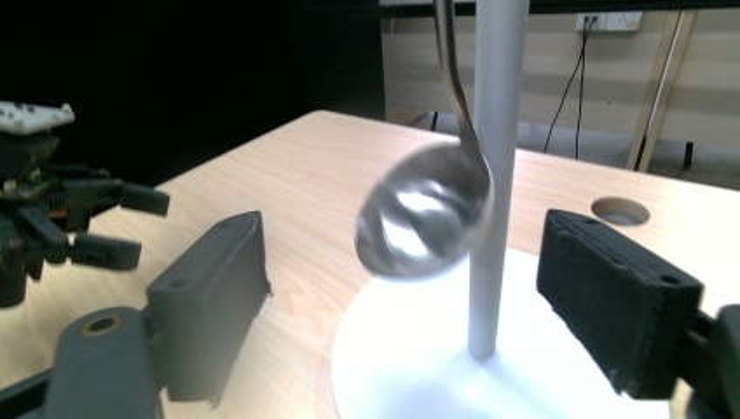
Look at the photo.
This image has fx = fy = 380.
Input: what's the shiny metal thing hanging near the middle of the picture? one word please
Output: ladle
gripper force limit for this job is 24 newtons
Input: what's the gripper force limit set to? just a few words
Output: 24 newtons
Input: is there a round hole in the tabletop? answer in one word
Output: yes
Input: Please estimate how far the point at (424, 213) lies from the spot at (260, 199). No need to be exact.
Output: 361 millimeters
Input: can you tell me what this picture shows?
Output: a metal ladle hangs by a pole on a round white base on a light wood table, with dark gripper jaws on either side and another robot gripper at the left.
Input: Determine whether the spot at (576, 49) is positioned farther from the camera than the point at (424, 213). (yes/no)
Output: yes
